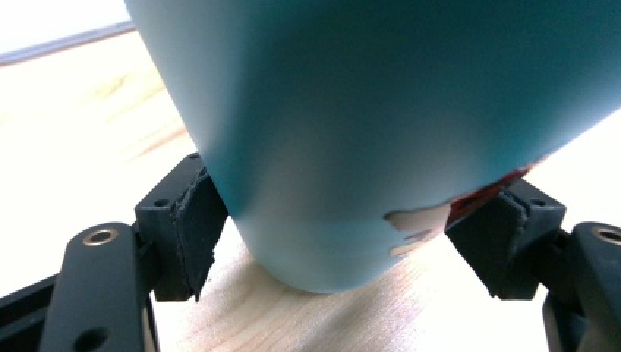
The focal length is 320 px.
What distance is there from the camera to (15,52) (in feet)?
0.537

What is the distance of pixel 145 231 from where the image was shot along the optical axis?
0.071m

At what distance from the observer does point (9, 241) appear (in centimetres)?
11.6

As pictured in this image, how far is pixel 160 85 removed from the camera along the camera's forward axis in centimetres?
16.6

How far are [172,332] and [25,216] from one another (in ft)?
0.246

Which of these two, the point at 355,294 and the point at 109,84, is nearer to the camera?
the point at 355,294

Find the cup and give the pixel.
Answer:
[366, 125]

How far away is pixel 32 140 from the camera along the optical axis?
14.0 centimetres

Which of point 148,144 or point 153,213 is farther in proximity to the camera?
point 148,144

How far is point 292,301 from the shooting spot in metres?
0.114

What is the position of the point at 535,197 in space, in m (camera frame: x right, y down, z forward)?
(0.053, 0.005, 0.074)

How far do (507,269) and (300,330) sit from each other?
68 mm

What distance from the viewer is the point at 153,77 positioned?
16.9cm

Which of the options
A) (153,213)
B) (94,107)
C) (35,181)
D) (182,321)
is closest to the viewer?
(153,213)

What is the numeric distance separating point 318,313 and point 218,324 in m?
0.034

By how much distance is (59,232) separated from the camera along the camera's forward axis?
0.119m

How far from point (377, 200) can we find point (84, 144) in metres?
0.145

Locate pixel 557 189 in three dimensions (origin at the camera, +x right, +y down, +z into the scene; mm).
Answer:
(122, 7, 156)
